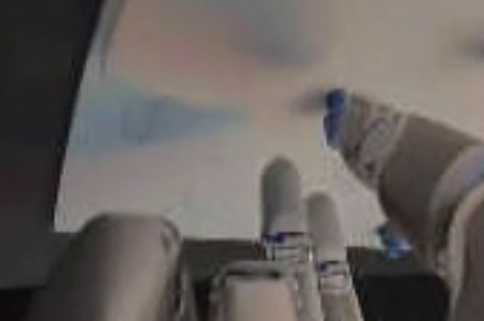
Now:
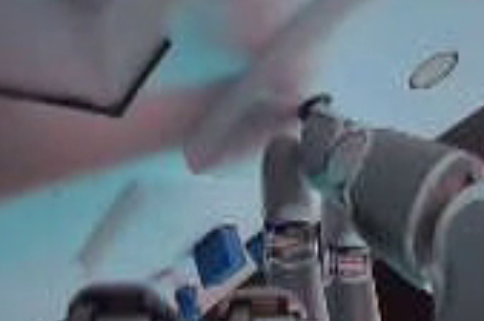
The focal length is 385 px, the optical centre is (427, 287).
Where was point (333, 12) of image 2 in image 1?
out of view
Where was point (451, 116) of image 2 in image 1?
out of view
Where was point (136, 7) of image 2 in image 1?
out of view
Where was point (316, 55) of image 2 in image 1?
out of view
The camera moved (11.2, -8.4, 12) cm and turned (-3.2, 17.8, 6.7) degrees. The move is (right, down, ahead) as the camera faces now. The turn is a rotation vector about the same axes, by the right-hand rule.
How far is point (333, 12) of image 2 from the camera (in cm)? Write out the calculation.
Match in image 1: out of view, so can't triangulate
Depth ≈ 9.0 cm
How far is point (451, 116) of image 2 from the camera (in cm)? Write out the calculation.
Match in image 1: out of view, so can't triangulate
Depth ≈ 22.0 cm
